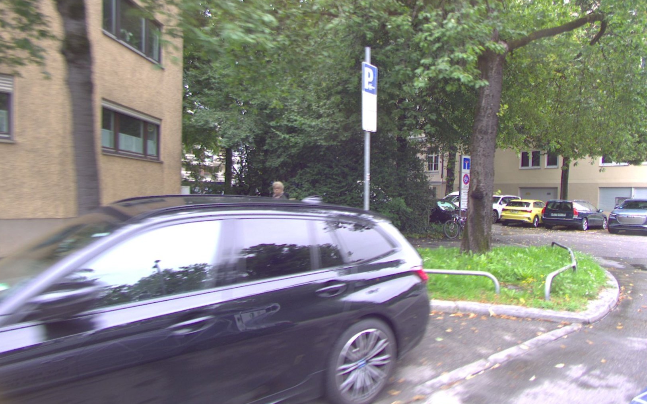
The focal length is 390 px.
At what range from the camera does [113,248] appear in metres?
3.24

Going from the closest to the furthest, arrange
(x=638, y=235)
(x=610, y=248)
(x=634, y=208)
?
(x=610, y=248), (x=638, y=235), (x=634, y=208)

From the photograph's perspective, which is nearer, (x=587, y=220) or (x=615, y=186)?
(x=587, y=220)

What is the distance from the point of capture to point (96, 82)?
180 inches

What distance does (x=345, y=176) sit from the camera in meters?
13.1

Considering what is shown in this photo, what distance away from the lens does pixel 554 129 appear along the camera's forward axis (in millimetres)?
13565

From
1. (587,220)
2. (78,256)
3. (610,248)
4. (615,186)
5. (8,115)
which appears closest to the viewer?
(78,256)

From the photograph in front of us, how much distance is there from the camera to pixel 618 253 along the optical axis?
35.0 feet

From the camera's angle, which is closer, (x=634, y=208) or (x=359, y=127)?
(x=359, y=127)

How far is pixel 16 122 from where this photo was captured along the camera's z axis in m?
7.85

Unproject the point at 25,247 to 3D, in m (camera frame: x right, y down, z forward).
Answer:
(-2.05, 0.30, 2.74)

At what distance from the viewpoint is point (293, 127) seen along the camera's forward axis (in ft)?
44.7

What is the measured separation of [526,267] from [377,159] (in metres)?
7.37

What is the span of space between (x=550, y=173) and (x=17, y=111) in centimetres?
3145

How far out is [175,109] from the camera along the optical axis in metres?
12.9

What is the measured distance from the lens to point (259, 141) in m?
15.1

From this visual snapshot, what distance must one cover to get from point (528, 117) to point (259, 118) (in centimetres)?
995

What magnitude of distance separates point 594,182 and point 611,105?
64.7 ft

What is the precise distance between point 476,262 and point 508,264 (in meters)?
0.56

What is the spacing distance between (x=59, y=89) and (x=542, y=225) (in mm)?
21429

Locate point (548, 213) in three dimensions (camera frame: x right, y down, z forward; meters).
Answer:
(11.11, 0.56, 19.34)

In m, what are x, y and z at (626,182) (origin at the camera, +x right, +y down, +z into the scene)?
(19.90, -1.22, 25.65)
